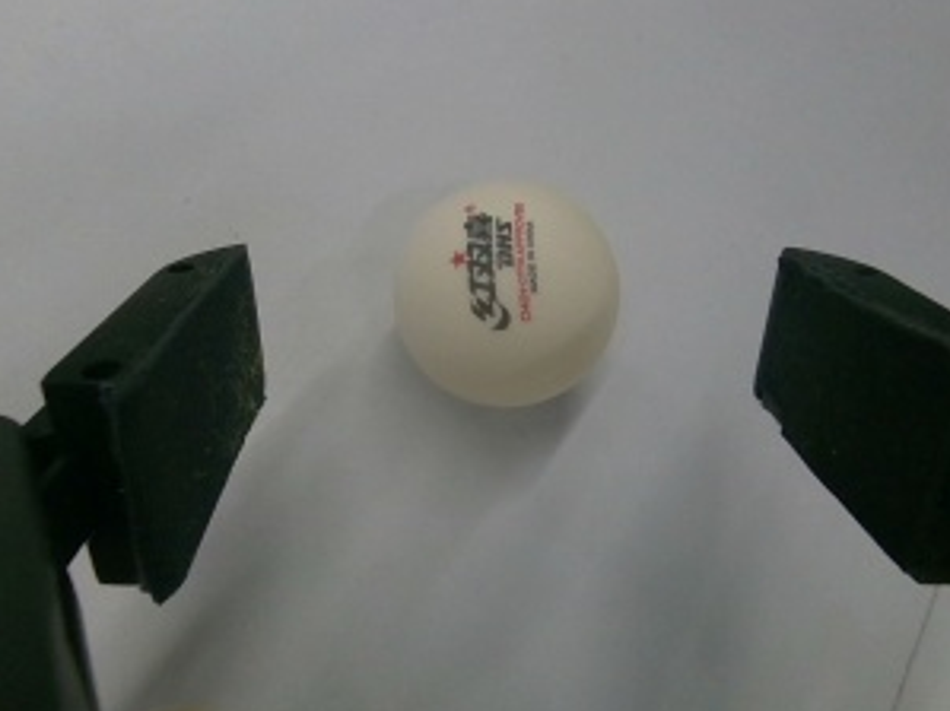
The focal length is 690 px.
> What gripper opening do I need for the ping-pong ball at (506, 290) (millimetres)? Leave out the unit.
37
